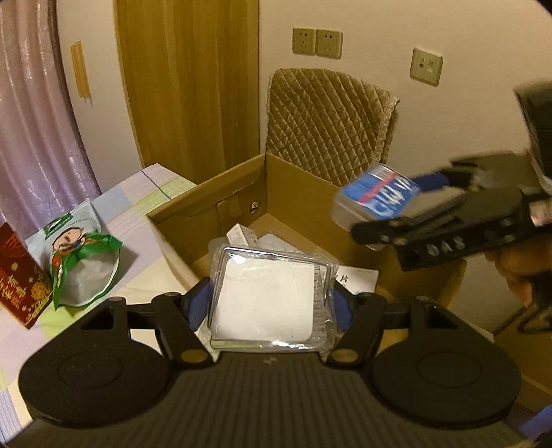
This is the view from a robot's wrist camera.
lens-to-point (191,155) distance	28.7 inches
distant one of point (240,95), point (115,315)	Point (240,95)
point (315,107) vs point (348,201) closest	Point (348,201)
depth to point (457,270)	8.6 inches
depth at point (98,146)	32.9 inches
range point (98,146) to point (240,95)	23.9 inches
